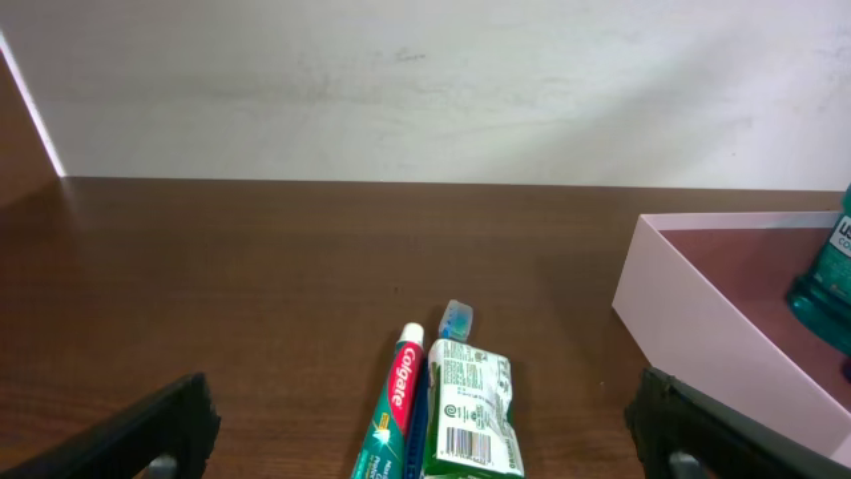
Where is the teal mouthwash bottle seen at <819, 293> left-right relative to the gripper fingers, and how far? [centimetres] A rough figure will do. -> Approximately 32cm right.
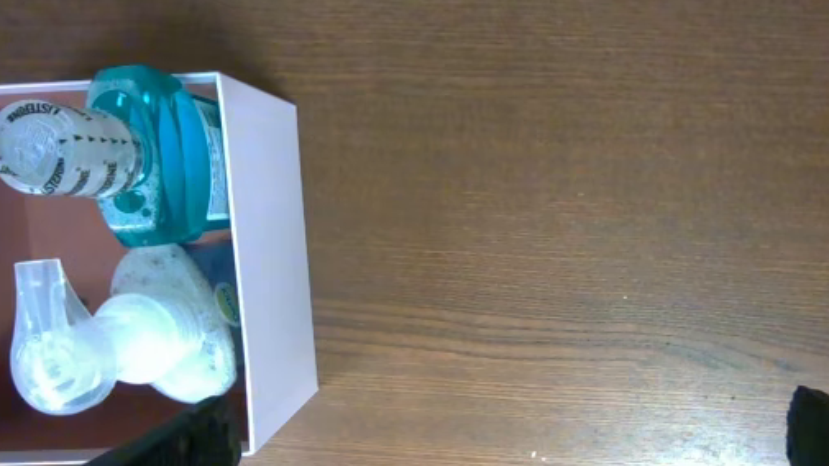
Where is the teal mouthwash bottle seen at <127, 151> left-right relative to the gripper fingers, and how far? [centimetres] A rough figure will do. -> Approximately 14cm left.
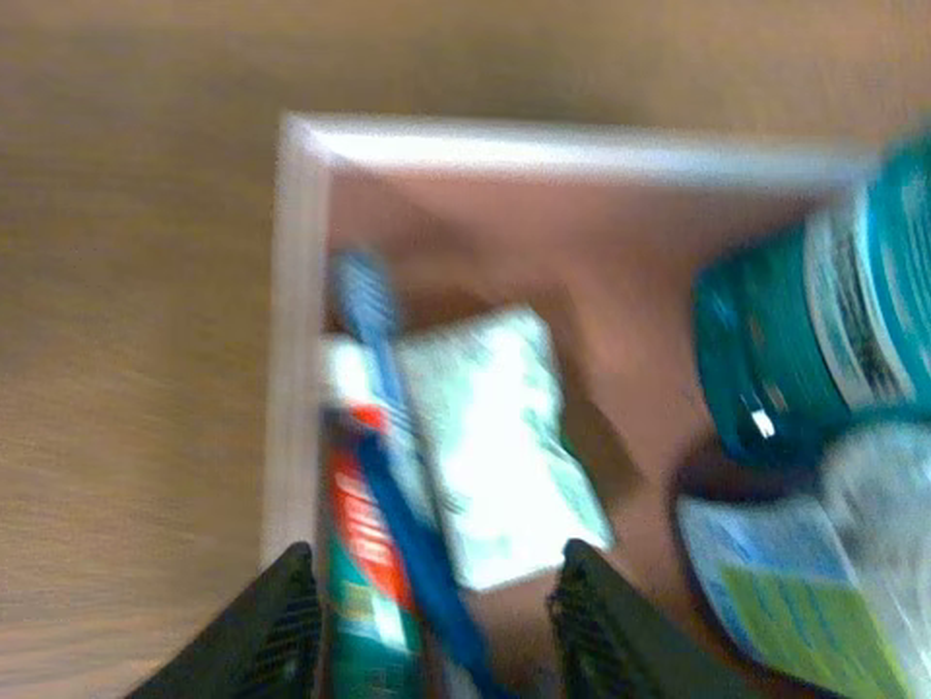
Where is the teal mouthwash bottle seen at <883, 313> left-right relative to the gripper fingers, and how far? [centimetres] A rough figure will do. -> Approximately 12cm right.
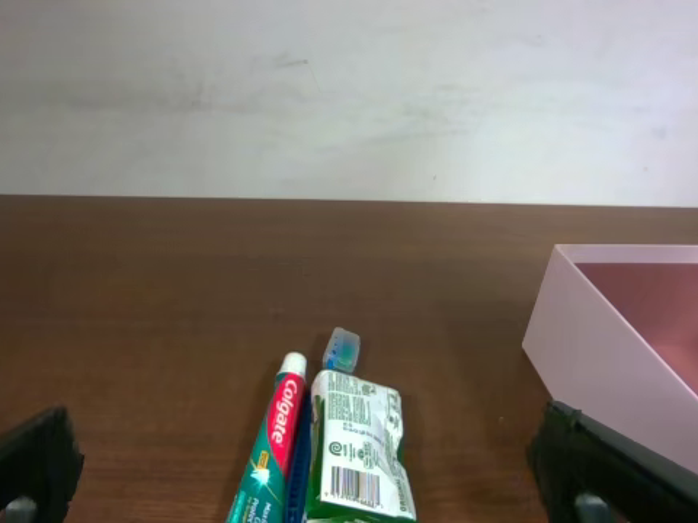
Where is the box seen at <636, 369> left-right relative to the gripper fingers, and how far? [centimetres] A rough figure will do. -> Approximately 17cm right.
